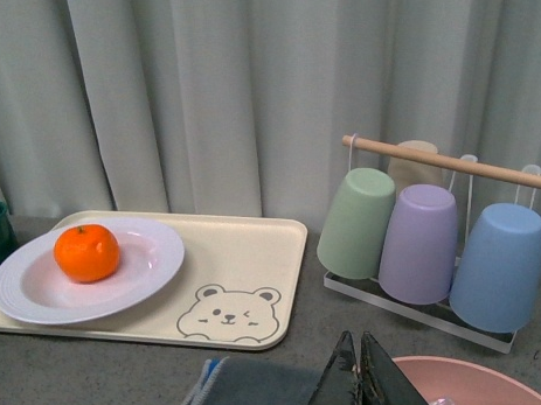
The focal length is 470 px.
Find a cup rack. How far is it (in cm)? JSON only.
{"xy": [436, 315], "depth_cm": 51.8}
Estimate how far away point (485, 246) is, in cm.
41.1
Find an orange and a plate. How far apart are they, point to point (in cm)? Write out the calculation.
Orange: at (85, 251), depth ≈ 55.9 cm
Plate: at (30, 288), depth ≈ 55.3 cm
Offset in the image plane ≈ 7.8 cm
Depth offset = 55.9 − 55.3 = 0.6 cm
Straight-line distance = √(offset in the image plane² + depth offset²) = √(7.8² + 0.6²) = 7.8 cm
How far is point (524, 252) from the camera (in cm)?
39.7
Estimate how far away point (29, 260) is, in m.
0.579
